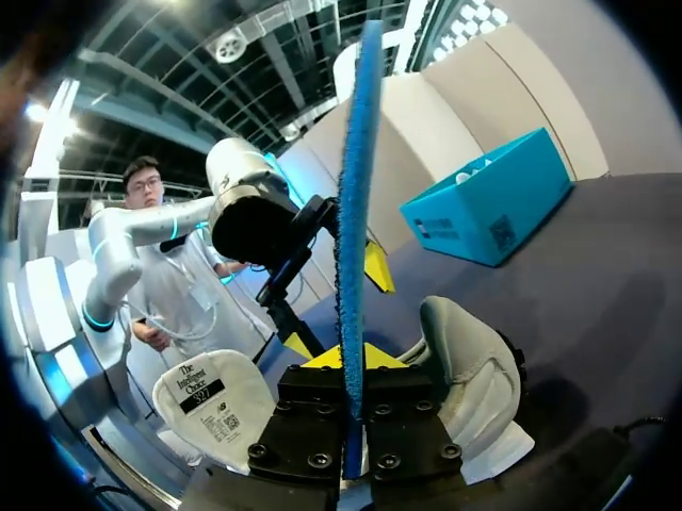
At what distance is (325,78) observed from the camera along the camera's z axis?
4.299 metres

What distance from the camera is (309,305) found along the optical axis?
220.7 cm

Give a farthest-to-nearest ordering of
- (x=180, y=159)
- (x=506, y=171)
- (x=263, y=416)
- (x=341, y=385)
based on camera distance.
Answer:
(x=180, y=159) > (x=506, y=171) > (x=263, y=416) > (x=341, y=385)

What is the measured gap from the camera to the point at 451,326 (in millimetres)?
93

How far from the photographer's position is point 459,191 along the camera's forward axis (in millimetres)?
282

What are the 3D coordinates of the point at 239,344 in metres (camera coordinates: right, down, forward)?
(-0.454, 0.321, 0.749)

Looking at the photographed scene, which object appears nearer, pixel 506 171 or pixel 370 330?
pixel 506 171

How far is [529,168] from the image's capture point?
0.278 metres

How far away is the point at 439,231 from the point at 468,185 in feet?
0.564

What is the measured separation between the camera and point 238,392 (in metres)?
0.114

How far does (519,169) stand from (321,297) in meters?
2.041

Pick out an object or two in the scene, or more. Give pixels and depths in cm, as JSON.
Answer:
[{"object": "shoe", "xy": [469, 373], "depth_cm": 8.2}]

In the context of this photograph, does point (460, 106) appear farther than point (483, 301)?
Yes

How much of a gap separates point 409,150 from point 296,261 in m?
1.576

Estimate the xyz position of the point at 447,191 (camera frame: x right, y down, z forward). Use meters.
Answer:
(0.138, -0.108, 0.310)

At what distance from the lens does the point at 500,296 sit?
24.0 centimetres

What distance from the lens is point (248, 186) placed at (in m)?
0.179

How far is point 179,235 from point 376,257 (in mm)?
616
